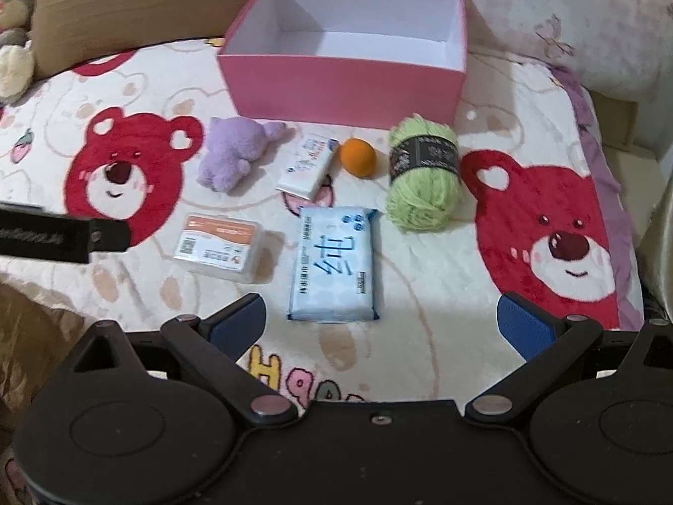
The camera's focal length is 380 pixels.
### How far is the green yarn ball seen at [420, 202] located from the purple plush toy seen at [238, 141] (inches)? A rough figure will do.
approx. 8 in

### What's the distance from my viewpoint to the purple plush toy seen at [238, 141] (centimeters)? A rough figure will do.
approx. 39 cm

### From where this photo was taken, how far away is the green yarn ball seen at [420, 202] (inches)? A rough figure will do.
approx. 14 in

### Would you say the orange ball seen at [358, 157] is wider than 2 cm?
yes

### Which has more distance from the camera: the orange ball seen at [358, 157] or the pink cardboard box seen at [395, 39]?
the pink cardboard box

